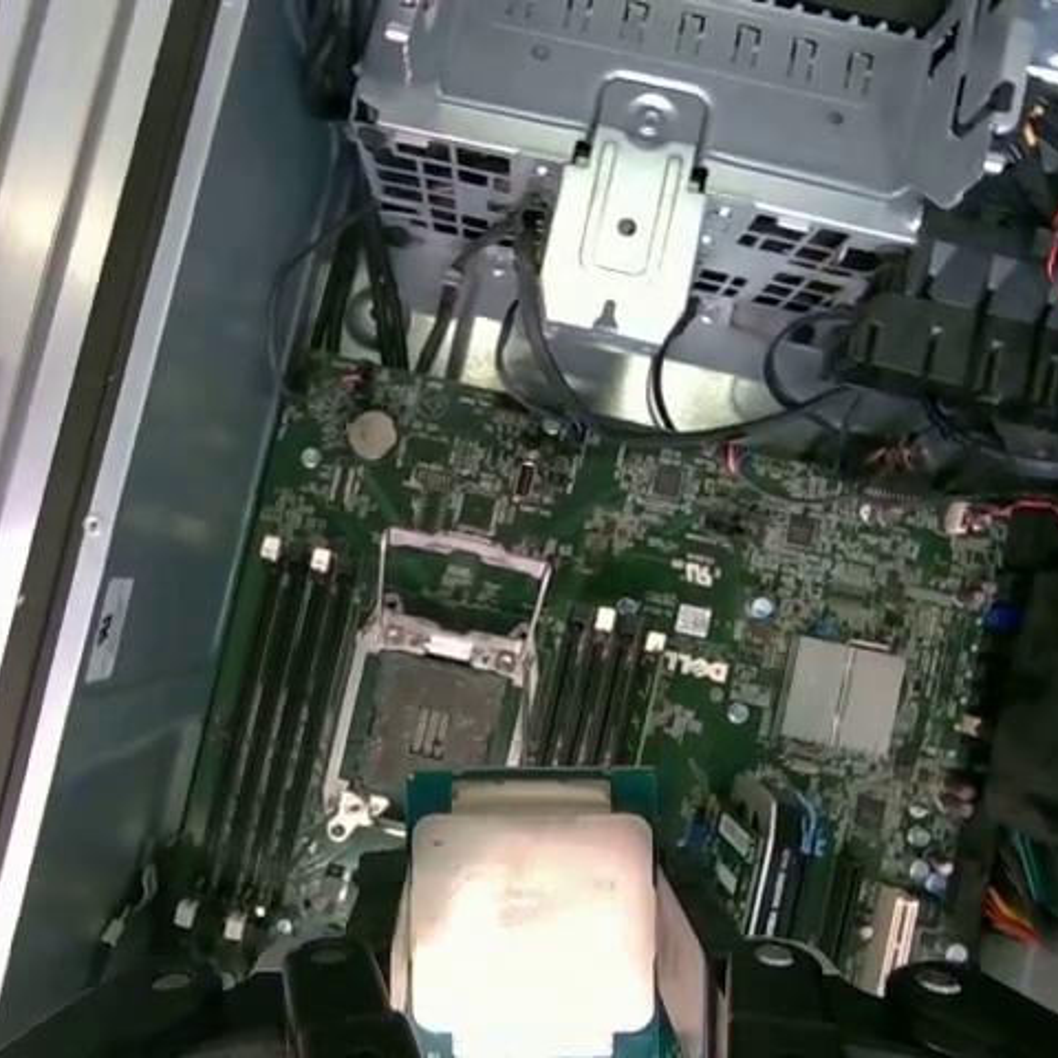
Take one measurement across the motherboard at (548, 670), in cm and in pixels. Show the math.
Actual size ≈ 30.4 cm
Endpoints: (229, 648), (967, 700)
Size in pixels = √((967 - 229)² + (700 - 648)²) = 740 px
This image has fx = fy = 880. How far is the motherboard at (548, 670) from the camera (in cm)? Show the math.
Distance = focal length × actual size / size in pixels = 880 × 30.4 / 740 = 36.2 cm
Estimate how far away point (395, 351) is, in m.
0.376
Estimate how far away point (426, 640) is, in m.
0.353
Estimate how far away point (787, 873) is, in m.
0.286
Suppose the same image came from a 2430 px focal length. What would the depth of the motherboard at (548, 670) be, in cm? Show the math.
Distance = focal length × actual size / size in pixels = 2430 × 30.4 / 740 = 99.8 cm
